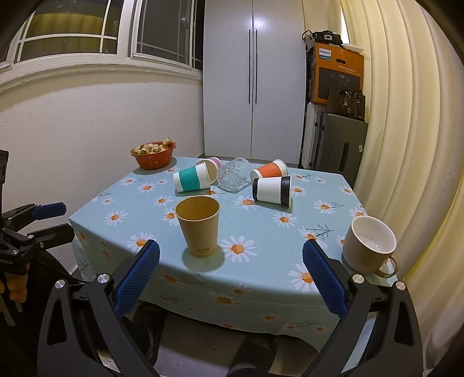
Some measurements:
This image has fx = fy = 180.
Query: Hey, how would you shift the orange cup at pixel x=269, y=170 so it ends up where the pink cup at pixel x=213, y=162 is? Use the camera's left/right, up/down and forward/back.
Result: 15.2 centimetres to the left, 2.5 centimetres up, 2.1 centimetres forward
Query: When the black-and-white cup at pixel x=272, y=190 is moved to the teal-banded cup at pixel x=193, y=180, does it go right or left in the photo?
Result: Left
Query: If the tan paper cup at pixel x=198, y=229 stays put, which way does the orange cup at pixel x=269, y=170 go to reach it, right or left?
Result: Left
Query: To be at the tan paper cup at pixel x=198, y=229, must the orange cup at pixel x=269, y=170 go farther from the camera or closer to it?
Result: Closer
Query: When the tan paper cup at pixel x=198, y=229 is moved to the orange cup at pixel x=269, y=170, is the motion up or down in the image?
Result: Up
